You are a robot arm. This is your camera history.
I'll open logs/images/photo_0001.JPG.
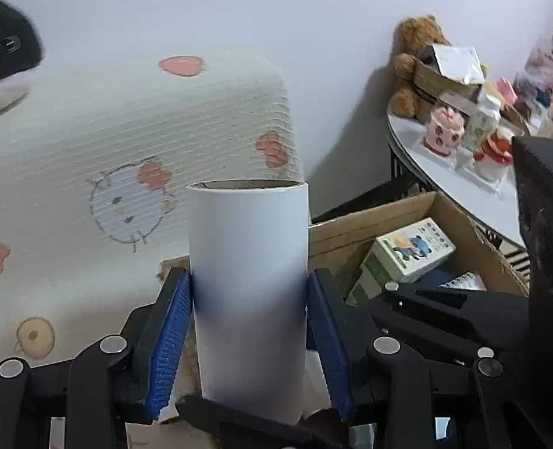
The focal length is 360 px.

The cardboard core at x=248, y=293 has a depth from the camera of 0.108 m.
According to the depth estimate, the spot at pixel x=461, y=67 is 0.601 m from the camera.
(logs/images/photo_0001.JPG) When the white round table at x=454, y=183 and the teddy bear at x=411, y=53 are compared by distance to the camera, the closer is the white round table.
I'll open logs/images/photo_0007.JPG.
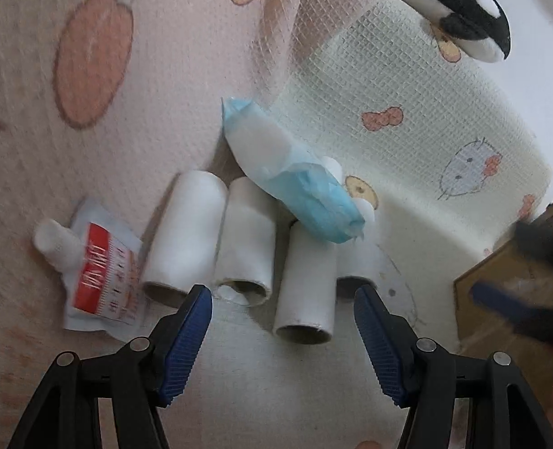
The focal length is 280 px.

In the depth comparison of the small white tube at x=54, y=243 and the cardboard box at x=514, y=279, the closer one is the small white tube.
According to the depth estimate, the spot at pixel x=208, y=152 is 0.232 m from the camera.
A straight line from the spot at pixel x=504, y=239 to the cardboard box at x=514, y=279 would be 0.292 m long.
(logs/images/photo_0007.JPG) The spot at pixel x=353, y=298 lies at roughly 0.236 m from the camera.
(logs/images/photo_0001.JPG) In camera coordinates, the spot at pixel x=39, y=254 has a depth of 0.330 m.
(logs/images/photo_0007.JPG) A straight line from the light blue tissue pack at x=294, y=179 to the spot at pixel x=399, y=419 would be 0.216 m long.
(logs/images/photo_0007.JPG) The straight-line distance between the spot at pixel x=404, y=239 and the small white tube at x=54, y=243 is 0.337 m.
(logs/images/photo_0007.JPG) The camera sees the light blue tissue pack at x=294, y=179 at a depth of 0.167 m.
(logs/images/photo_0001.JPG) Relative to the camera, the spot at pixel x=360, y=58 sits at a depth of 0.622 m.
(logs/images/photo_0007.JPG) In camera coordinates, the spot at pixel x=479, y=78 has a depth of 0.250 m.
